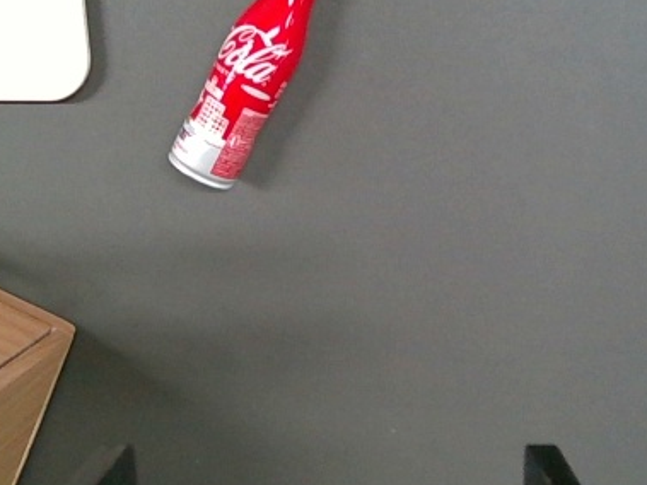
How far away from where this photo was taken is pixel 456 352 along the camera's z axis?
539 mm

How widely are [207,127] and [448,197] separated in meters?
0.188

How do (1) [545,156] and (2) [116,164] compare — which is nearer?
(1) [545,156]

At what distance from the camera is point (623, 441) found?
0.541 meters

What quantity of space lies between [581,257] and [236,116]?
28.4 cm

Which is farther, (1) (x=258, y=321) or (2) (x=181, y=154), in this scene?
(1) (x=258, y=321)

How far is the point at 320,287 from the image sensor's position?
0.540 meters

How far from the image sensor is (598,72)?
0.469 metres

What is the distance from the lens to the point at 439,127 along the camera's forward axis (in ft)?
1.620

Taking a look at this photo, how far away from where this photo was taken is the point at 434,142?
49.7 cm

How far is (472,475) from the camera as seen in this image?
22.32 inches

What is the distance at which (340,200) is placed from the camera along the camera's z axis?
51.8 cm

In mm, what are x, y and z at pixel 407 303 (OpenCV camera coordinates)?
(68, 49, 533)

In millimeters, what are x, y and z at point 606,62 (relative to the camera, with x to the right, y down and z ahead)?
(208, -132, 466)

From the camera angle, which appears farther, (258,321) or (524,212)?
(258,321)

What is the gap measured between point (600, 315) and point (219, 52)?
36.3 cm

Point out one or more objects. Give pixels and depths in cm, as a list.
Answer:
- red coke bottle (248, 64): 45.0 cm

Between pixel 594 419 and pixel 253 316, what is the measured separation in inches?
11.75
